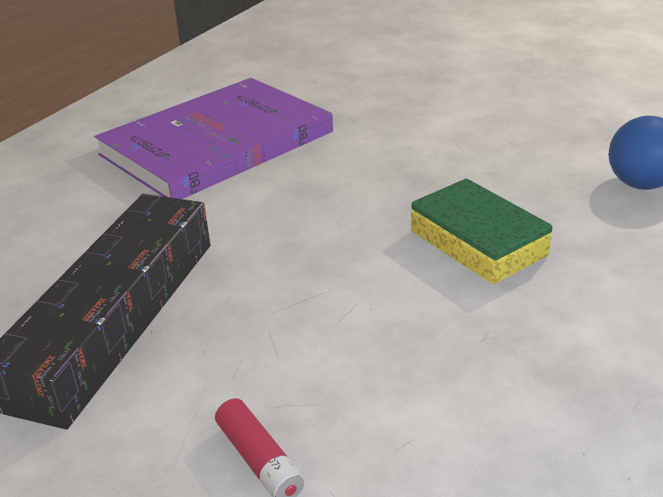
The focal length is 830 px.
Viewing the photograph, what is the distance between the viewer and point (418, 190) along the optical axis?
66.1cm

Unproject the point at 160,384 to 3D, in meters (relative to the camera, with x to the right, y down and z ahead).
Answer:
(-0.101, 0.080, 0.488)

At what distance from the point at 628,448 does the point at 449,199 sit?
0.227 m

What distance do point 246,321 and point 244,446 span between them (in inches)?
4.74

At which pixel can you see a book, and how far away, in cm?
(213, 137), 71.1 cm

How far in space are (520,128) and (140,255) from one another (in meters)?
0.378

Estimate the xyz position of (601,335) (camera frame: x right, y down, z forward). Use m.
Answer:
(0.166, 0.053, 0.509)

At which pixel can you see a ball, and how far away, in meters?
(639, 152), 0.615 meters

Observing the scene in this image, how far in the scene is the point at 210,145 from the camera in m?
0.699

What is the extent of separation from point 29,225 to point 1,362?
0.211m

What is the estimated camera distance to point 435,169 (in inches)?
27.09

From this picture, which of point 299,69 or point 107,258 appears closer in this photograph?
point 107,258

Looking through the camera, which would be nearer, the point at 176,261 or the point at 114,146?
the point at 176,261

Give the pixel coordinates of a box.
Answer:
(99,310)

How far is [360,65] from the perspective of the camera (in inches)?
34.67

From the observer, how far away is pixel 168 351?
1.679 ft

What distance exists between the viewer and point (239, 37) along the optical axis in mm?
963

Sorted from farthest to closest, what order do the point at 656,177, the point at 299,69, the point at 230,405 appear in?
the point at 299,69 → the point at 656,177 → the point at 230,405

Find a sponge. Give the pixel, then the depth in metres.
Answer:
(481, 229), 0.563 metres

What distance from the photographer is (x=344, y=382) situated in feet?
1.586

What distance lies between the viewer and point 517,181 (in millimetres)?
666
